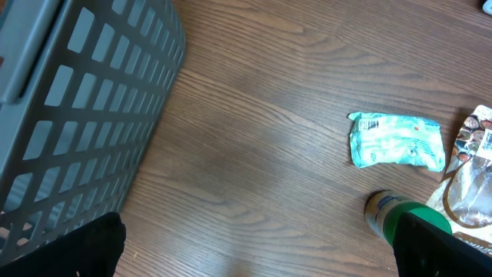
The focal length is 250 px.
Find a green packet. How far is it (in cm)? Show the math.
Pixel: (392, 138)
Edges: (395, 163), (397, 115)
Size in pixels = sqrt((397 - 395)^2 + (163 - 115)^2) = 48 px
Physical size: about 6.6 cm
Distance = focal length * physical size / size in pixels = 250 * 6.6 / 48 = 34.4 cm
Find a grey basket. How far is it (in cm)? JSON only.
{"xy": [101, 56], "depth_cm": 17.6}
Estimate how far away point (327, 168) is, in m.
0.374
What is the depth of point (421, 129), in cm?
32.8
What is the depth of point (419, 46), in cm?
36.0
